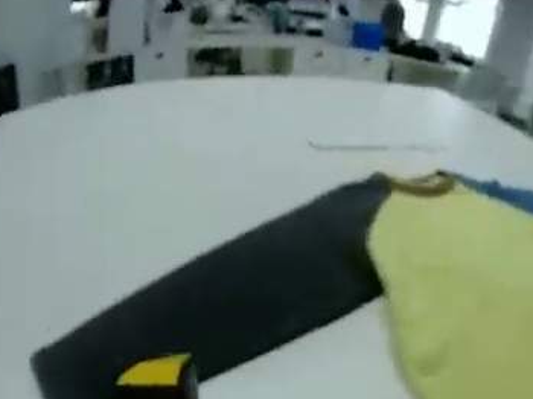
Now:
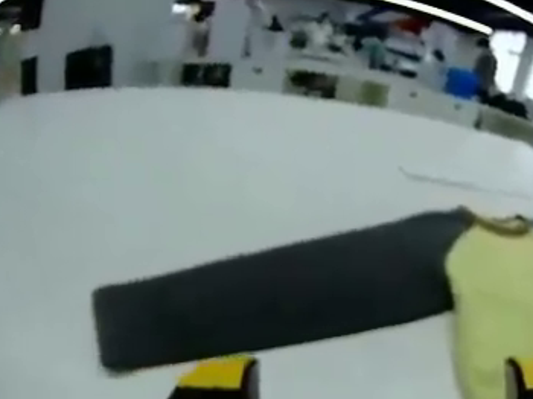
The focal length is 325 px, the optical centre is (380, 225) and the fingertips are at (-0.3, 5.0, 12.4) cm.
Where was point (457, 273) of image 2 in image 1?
[381, 247]
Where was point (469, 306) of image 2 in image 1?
[399, 282]
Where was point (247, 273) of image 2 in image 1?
[178, 292]
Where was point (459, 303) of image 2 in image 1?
[387, 280]
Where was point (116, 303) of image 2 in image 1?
[57, 359]
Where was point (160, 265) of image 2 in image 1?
[88, 307]
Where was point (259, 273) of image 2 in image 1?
[189, 290]
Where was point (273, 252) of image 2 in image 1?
[198, 261]
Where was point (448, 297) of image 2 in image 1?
[376, 277]
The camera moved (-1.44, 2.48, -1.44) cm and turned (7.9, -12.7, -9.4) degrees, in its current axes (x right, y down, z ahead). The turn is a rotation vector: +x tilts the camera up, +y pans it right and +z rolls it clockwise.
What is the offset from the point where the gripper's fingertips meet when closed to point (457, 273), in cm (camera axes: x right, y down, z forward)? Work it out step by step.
In image 1: (381, 247)
Lens distortion: small
Without the rotation = (381, 247) rotated by (-7.9, 12.7, 9.4) degrees = (447, 300)
Parallax in y = 300 - 273 = 27 px
Pixels from centre = 300 - 225 = 75 px
Depth = (focal length × move down - pixels from centre × move ahead) / parallax = (325 × 2.48 - 75 × (-1.44)) / 27 = (806 - (-108)) / 27 = 914 / 27 = 33.9 cm
Right of the camera ≈ 8.3 cm
Down from the camera ≈ 5.2 cm
From the fingertips = (right, down, depth) - fingertips = (8.3, 5.2, 33.9) - (-0.3, 5.0, 12.4) = (8.6, 0.2, 21.5) cm
If I closed now, would that point be between the fingertips? no
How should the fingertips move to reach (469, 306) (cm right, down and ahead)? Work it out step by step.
In image 1: (399, 282)
Lens distortion: too large to triangulate
Depth by eye ≈ 28.6 cm
Right of the camera ≈ 8.3 cm
Down from the camera ≈ 7.6 cm
From the fingertips = (right, down, depth) - fingertips = (8.3, 7.6, 28.6) - (-0.3, 5.0, 12.4) = (8.6, 2.6, 16.2) cm
If I closed now, would that point be between the fingertips? no
